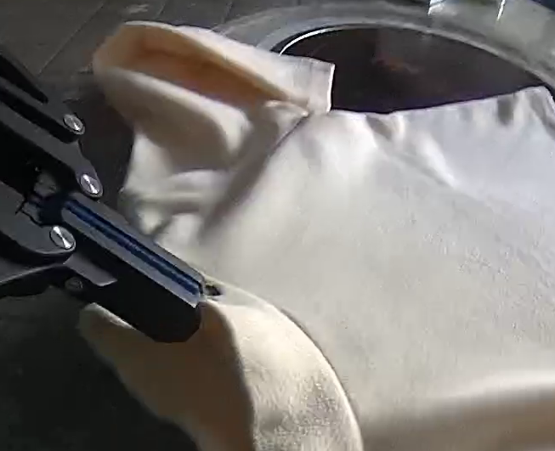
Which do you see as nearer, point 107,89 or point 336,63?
point 107,89

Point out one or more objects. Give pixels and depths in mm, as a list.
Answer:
- shirt (492,274): 268 mm

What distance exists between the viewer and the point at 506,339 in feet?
0.782

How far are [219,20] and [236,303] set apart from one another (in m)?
0.352

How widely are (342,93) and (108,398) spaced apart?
0.272m

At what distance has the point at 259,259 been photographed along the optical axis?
25.4cm

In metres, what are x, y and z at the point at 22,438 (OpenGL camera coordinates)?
(-0.086, -0.067, -0.189)

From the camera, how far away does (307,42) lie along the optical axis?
47.5 centimetres

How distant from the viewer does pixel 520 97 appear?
1.371 ft

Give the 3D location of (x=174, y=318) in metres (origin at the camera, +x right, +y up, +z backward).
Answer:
(-0.031, -0.027, -0.186)

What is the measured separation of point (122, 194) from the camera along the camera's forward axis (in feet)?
0.934

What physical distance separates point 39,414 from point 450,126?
288 mm

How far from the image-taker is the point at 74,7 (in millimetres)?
508

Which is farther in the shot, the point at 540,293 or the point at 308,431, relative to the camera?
the point at 540,293

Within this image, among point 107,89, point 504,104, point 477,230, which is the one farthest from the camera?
point 504,104

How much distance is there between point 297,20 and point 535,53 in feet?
0.709

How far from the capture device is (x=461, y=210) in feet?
0.999

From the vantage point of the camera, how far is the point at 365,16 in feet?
1.769
